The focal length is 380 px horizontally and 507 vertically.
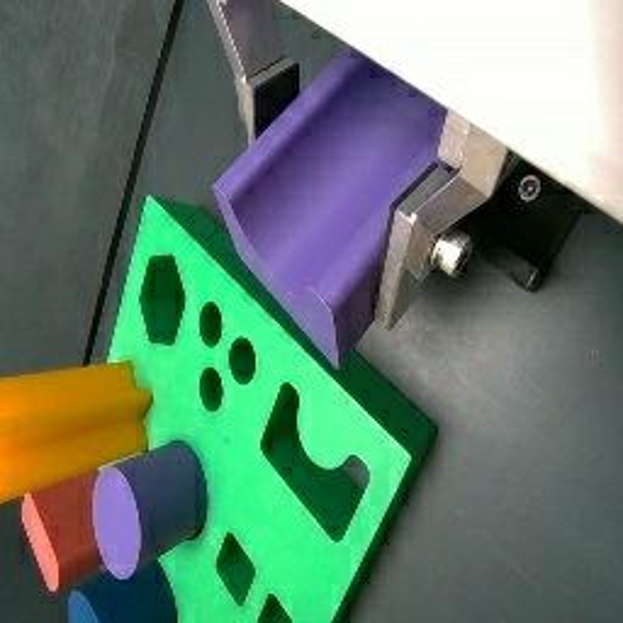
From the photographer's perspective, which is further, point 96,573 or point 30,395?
point 96,573

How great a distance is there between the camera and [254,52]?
5.48 inches

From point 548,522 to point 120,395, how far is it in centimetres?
26.7

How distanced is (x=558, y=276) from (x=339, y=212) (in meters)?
0.122

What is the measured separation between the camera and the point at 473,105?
0.069 metres

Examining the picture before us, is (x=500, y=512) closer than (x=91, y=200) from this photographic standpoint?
Yes

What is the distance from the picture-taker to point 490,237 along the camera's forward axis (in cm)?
14.7

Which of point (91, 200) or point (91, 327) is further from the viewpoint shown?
point (91, 327)

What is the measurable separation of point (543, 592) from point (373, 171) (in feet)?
0.595

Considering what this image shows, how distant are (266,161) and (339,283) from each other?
0.050 metres

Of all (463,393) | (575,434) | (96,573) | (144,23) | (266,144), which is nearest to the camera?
(266,144)

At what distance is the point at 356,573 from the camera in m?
0.197

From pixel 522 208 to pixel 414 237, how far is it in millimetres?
112

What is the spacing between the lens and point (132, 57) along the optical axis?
331 millimetres

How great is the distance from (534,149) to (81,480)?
14.04 inches

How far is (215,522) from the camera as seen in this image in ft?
0.814

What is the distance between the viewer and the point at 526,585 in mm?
195

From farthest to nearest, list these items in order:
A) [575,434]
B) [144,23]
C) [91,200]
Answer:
[91,200] → [144,23] → [575,434]

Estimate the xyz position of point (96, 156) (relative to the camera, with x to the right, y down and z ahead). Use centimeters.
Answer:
(-19.5, -11.1, 35.4)

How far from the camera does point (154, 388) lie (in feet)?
0.919

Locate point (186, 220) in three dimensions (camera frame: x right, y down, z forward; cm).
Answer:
(-8.6, -5.1, 27.6)

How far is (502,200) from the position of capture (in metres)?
0.193

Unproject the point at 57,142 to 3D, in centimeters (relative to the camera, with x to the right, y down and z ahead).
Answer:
(-22.5, -11.8, 34.4)
